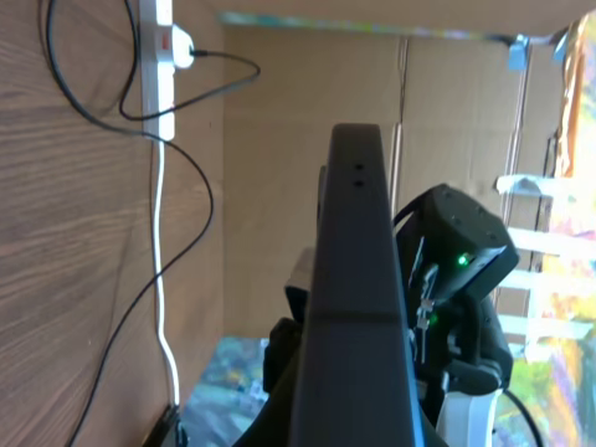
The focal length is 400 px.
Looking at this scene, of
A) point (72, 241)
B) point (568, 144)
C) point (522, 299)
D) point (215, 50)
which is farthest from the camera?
point (522, 299)

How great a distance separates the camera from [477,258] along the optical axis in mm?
238

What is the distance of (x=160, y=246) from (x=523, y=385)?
1.075 m

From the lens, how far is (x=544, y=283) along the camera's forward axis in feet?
3.435

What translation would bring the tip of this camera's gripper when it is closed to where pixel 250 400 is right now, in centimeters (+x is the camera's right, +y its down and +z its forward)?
(-14.1, 46.9, 106.2)

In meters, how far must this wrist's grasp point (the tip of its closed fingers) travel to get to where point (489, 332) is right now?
0.240

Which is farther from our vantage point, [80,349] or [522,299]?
[522,299]

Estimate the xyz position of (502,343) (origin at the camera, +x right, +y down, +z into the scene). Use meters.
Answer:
(0.154, 0.090, 0.290)

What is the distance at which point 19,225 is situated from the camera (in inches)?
13.98

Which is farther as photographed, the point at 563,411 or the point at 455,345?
the point at 563,411

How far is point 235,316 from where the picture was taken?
43.82 inches

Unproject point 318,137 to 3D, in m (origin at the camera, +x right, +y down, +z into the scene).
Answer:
(0.053, -0.216, 1.010)

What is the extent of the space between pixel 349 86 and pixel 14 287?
824 millimetres

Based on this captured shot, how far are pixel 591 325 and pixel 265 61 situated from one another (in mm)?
1141

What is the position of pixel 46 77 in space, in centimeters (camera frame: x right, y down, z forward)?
(-22.6, -13.2, 38.2)

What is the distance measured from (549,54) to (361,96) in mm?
468

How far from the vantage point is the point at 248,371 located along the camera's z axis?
1141mm

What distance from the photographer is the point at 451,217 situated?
247 mm

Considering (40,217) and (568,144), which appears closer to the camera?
(40,217)

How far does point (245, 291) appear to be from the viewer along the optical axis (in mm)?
1098

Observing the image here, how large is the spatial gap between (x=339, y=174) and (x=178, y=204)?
0.654 m

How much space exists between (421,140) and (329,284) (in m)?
0.990

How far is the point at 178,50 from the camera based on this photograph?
0.557 metres

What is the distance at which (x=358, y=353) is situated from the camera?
0.207 feet

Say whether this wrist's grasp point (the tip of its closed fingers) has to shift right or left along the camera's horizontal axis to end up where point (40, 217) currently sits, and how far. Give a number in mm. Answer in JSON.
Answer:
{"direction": "left", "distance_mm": 237}

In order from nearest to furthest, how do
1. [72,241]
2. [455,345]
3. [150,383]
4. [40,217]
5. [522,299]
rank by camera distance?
[455,345] → [40,217] → [72,241] → [150,383] → [522,299]

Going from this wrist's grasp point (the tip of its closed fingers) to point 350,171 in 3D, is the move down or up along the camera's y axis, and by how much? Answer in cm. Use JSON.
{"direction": "up", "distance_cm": 4.7}
